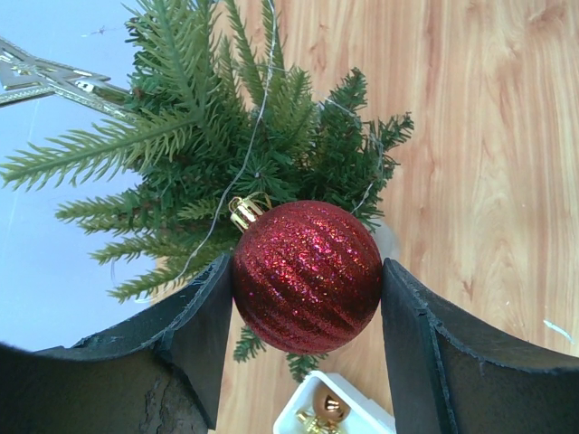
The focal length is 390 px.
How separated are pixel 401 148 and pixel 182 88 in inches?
16.33

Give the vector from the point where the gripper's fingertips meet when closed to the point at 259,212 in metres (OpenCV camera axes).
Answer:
(-0.019, -0.021, 0.004)

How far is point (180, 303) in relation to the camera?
99mm

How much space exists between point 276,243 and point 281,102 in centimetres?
10.8

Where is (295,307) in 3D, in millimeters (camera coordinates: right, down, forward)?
(2, 29, 126)

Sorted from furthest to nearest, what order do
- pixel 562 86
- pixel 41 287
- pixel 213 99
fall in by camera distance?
1. pixel 41 287
2. pixel 562 86
3. pixel 213 99

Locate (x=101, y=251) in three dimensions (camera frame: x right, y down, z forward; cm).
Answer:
(-9.9, 1.9, 21.2)

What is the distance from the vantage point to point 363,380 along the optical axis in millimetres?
487

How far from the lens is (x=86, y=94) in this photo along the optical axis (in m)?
0.16

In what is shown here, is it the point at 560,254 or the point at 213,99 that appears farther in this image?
the point at 560,254

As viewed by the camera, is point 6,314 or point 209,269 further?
point 6,314

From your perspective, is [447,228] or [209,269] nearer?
[209,269]

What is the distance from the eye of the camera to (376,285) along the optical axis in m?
0.14

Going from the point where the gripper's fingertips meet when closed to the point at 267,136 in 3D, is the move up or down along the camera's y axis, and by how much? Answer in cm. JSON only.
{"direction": "up", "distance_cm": 6.0}

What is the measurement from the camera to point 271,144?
8.22 inches

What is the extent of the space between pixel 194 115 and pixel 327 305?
0.342ft

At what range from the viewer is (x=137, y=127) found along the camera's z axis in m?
0.15

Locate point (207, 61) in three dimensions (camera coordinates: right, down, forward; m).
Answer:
(-0.035, -0.067, 0.172)

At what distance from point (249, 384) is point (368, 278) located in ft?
1.59

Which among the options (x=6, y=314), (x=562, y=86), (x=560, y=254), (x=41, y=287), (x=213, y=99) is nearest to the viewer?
(x=213, y=99)

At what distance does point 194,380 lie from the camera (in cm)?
9.0

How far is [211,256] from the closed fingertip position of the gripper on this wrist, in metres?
0.09

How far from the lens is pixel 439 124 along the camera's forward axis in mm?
512

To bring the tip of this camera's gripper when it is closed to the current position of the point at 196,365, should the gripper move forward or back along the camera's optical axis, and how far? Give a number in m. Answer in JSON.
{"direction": "back", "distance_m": 0.058}

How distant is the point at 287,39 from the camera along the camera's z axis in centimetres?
65.9

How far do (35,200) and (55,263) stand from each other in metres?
0.09
